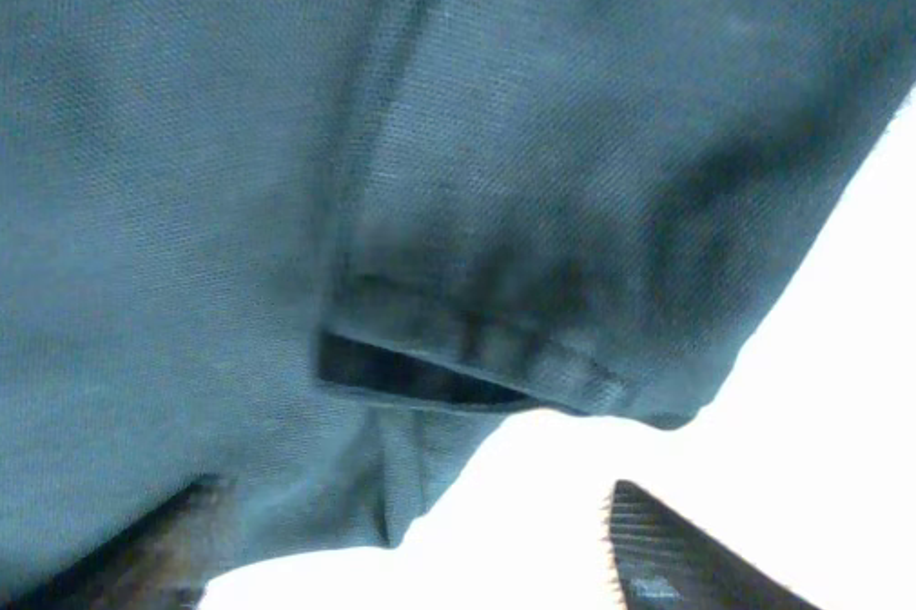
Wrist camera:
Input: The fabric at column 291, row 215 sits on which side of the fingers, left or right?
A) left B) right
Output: A)
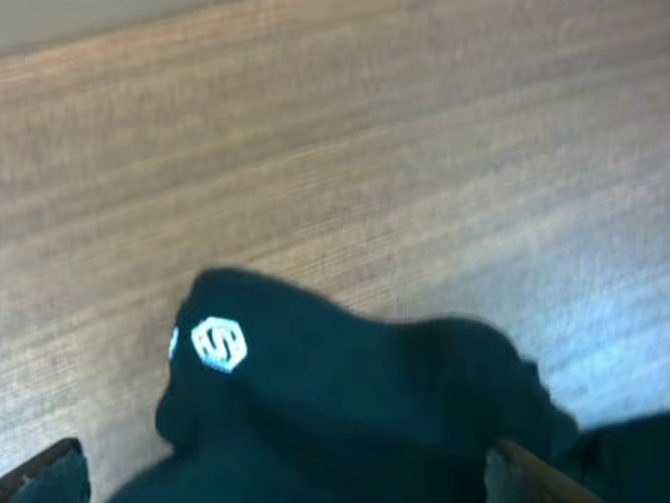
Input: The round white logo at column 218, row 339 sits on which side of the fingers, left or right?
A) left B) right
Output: A)
